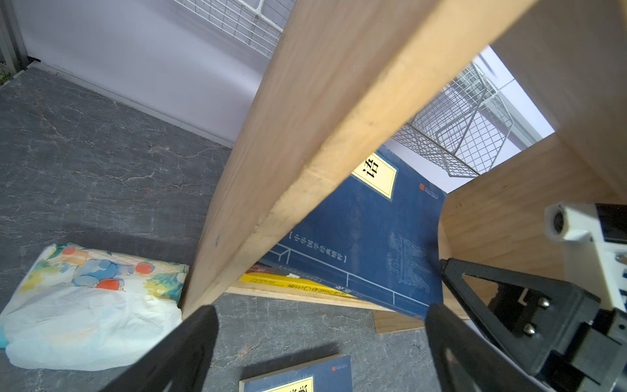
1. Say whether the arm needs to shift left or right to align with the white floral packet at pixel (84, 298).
It's left for the white floral packet at pixel (84, 298).
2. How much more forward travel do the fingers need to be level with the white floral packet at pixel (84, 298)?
About 9.5 cm along the axis.
